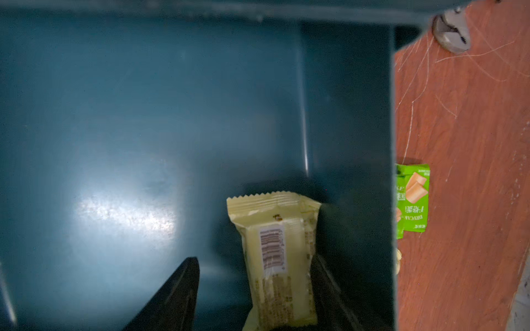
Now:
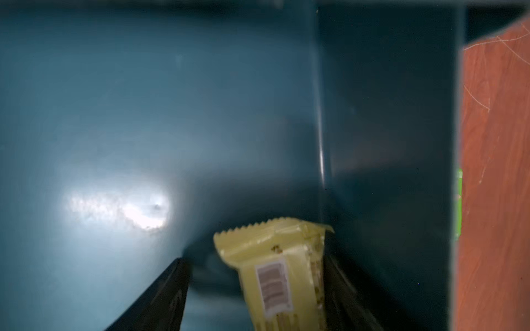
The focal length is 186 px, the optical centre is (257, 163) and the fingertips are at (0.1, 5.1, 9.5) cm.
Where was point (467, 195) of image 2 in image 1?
[434, 192]
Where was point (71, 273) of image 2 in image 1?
[83, 242]
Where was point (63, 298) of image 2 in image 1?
[75, 264]
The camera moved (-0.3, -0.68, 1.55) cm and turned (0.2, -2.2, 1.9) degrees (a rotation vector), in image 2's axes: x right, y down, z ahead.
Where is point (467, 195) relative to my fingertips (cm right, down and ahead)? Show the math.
Match in image 1: (434, 192)
Lens distortion: small
Corrected for the turn = (434, 192) rotated by (-0.2, 2.2, -1.9) degrees = (449, 188)
Disparity in x = 449 − 467 = -18 px
Pixels from centre = 449 − 257 = 192 px
Depth = (focal length × move right − pixels from centre × move ahead) ÷ disparity = (186 × (-0.3) − 192 × 1.55) ÷ (-18) = (-55.8 − 297.6) ÷ (-18) = -353.4 ÷ (-18) = 19.6 cm
Right of the camera ≈ 22.2 cm
Down from the camera ≈ 3.2 cm
Offset = (right, down, depth) − fingertips = (22.2, 3.2, 19.6) − (0.1, 5.1, 9.5) = (22.1, -1.9, 10.1) cm
Between the fingers? no
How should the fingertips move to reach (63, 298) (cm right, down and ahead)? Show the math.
Match in image 1: (75, 264)
Lens distortion: small
Corrected for the turn = (75, 264) rotated by (-0.2, 2.2, -1.9) degrees = (91, 267)
Disparity in y = 267 − 298 = -31 px
Pixels from centre = 267 − 163 = 104 px
Depth = (focal length × move down − pixels from centre × move ahead) ÷ disparity = (186 × (-0.68) − 104 × 1.55) ÷ (-31) = (-126.48 − 161.2) ÷ (-31) = -287.68 ÷ (-31) = 9.3 cm
Right of the camera ≈ -9.7 cm
Down from the camera ≈ 6.3 cm
Offset = (right, down, depth) − fingertips = (-9.7, 6.3, 9.3) − (0.1, 5.1, 9.5) = (-9.8, 1.2, -0.2) cm
Between the fingers? no
